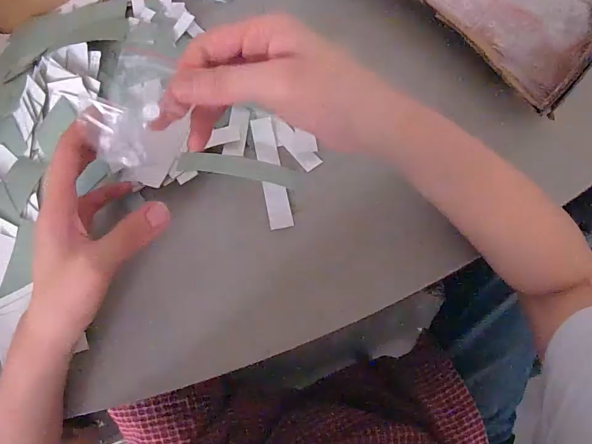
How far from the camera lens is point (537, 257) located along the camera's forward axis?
0.239 meters

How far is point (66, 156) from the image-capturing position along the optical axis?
20.9 cm

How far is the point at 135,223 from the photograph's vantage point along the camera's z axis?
0.236 meters

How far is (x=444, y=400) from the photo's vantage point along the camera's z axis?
0.399 meters

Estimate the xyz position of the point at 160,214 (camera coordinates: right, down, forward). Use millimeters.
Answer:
(-90, -5, 242)

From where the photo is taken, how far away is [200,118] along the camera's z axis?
9.18 inches

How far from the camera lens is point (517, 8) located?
0.310 meters

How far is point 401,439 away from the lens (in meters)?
0.374

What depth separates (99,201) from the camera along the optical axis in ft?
0.935

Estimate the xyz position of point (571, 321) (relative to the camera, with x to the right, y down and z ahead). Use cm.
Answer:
(20.4, 7.5, 21.8)

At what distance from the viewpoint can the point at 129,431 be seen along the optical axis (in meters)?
0.387
